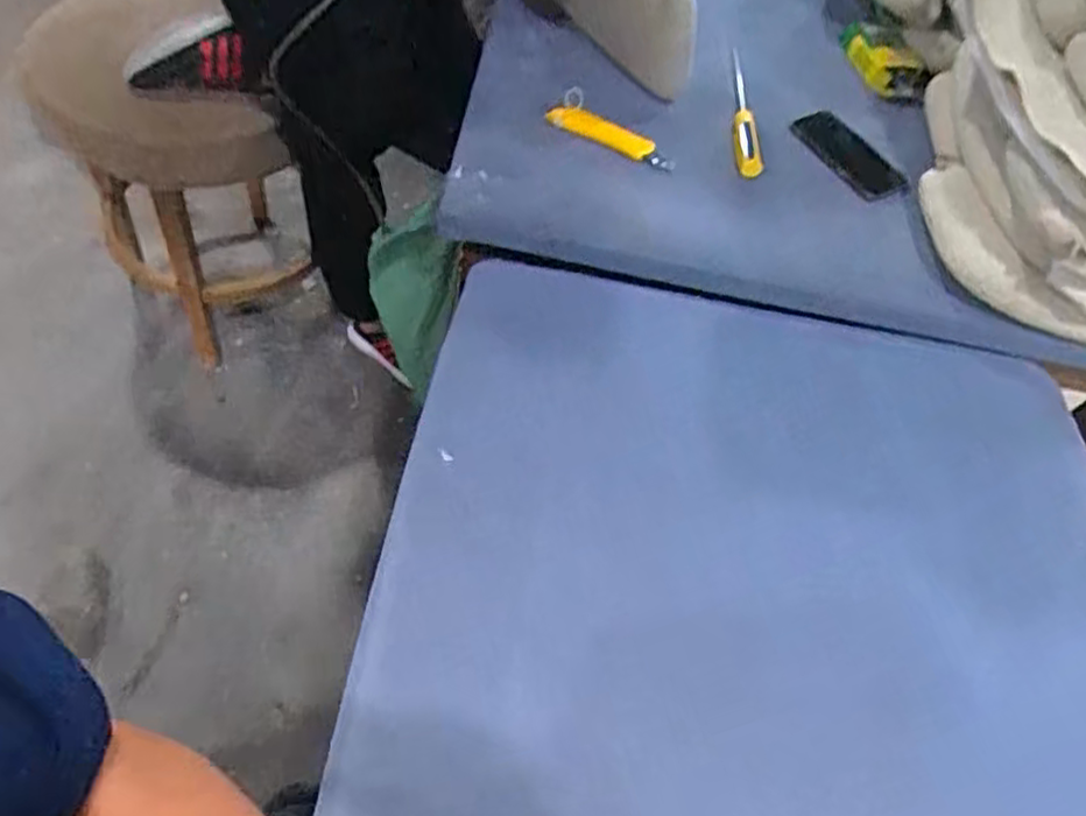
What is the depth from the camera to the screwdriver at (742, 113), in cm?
100.1
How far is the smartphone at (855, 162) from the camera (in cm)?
103.3
